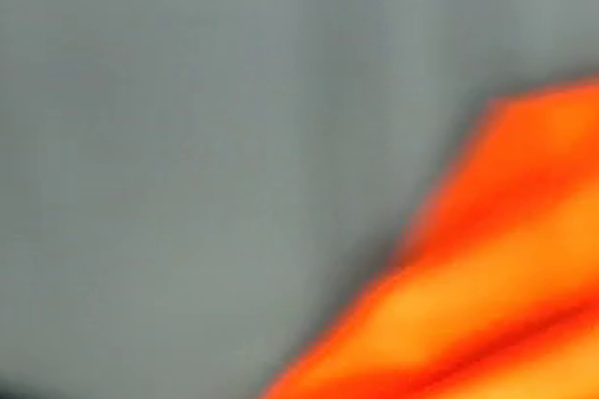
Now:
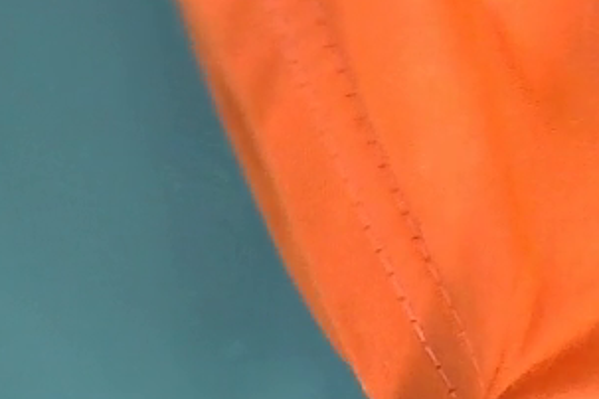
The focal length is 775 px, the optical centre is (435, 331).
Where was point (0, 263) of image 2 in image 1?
out of view
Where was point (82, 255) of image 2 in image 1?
out of view
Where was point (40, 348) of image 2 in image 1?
out of view
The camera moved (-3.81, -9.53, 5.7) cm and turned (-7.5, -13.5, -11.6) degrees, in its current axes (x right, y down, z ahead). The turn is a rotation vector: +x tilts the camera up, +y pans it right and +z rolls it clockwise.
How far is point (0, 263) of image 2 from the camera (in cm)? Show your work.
In image 1: out of view, so can't triangulate
Depth by eye ≈ 15.4 cm
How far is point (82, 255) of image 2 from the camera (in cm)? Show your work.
In image 1: out of view, so can't triangulate
Depth by eye ≈ 15.3 cm
